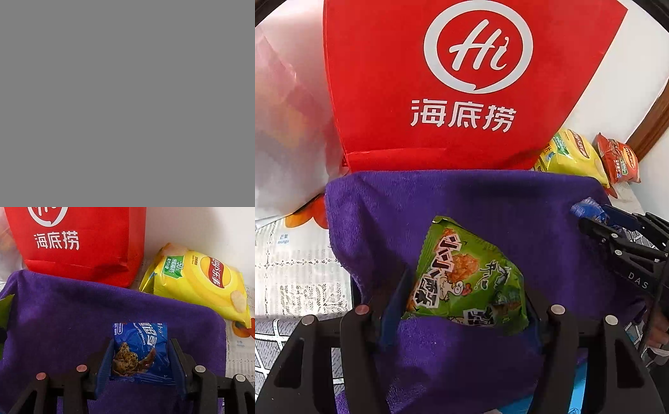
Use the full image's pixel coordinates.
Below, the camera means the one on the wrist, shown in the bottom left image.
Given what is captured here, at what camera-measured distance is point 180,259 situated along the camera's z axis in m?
0.189

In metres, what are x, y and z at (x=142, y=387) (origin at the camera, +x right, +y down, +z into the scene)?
(0.014, 0.081, 0.132)

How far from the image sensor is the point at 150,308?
0.169 meters

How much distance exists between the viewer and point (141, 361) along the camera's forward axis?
10.6cm

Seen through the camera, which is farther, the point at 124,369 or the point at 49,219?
the point at 49,219

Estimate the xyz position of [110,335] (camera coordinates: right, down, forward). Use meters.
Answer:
(-0.021, 0.030, 0.169)

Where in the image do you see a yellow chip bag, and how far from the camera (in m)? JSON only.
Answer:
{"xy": [200, 285], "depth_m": 0.174}

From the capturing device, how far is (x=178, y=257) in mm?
191

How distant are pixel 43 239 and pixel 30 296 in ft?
0.328

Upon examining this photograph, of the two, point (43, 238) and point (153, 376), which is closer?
point (153, 376)

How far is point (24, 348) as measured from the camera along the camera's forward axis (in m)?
0.157

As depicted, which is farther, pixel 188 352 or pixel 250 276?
pixel 250 276

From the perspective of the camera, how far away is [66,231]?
0.145 meters

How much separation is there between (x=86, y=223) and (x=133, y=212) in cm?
5.3

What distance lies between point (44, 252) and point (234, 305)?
0.305 metres

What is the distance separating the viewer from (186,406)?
10.8cm

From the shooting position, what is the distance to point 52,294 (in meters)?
0.198

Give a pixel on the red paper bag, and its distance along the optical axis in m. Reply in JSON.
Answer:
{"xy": [79, 219], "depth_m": 0.129}

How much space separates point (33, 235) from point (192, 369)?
0.258 meters
